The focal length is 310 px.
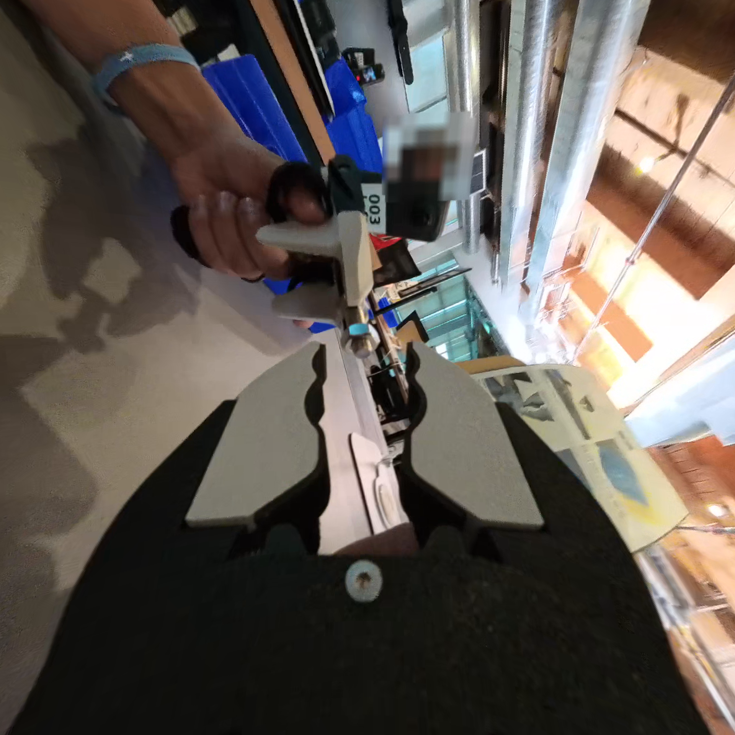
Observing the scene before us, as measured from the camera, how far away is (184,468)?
2.83 inches

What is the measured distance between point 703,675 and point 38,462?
6488mm

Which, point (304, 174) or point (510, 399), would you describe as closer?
point (304, 174)

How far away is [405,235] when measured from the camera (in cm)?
26.8

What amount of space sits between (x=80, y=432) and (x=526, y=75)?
13.500 ft

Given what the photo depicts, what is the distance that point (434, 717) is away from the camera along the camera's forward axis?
1.46 inches

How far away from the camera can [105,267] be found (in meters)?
0.179

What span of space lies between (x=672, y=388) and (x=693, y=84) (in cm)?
209.0

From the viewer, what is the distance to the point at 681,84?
2087mm

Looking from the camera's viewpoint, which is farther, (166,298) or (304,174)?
(166,298)

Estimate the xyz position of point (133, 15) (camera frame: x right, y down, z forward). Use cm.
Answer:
(-14.0, -21.0, 18.4)

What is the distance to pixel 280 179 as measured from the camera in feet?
0.563

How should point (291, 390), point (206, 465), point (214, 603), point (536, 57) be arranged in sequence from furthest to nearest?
point (536, 57)
point (291, 390)
point (206, 465)
point (214, 603)

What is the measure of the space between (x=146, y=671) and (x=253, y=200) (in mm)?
221

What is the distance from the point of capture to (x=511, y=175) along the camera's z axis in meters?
3.749

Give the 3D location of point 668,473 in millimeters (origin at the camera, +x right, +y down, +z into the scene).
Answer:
(3968, 1400, 4064)

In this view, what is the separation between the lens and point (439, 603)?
0.153ft

